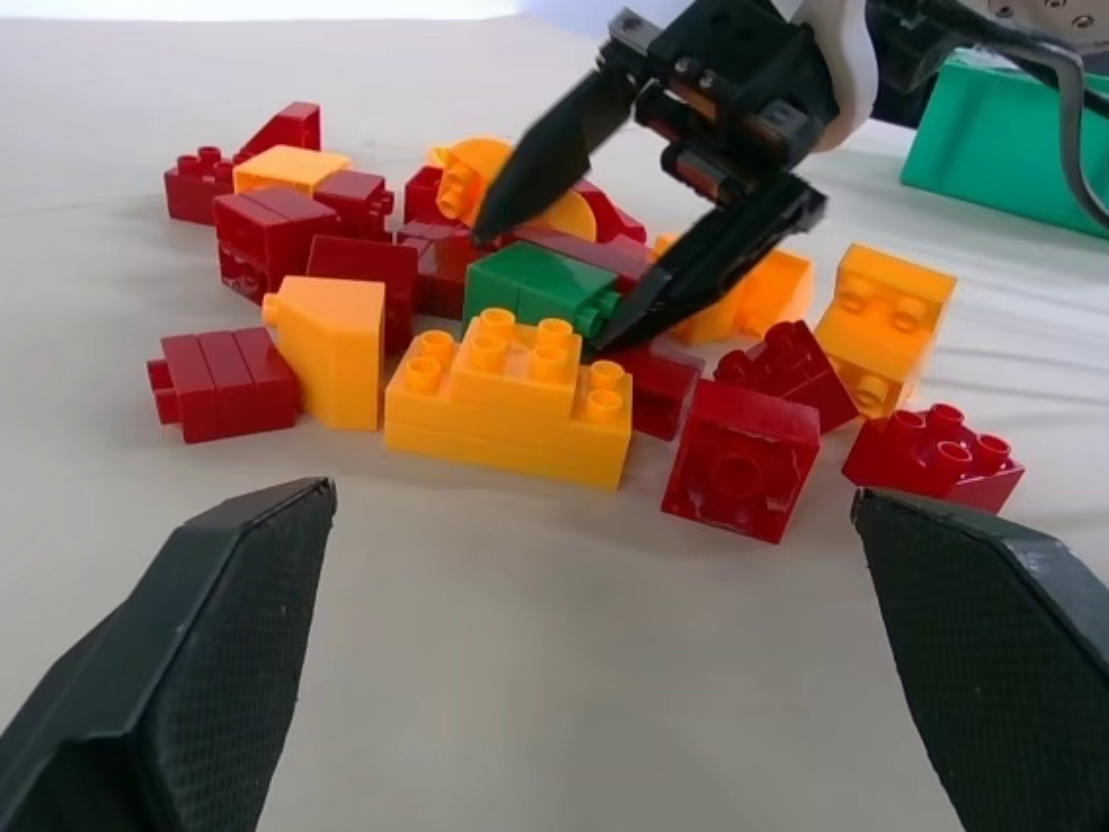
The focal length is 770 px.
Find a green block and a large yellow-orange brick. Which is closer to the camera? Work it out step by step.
Green block: pixel (537, 290), depth ~ 22.4 cm
Large yellow-orange brick: pixel (510, 395), depth ~ 19.5 cm
Compare the depths: 19.5 < 22.4
Closer to the camera: large yellow-orange brick
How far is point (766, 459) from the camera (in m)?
0.19
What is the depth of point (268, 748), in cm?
7.8
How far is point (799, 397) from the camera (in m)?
0.23
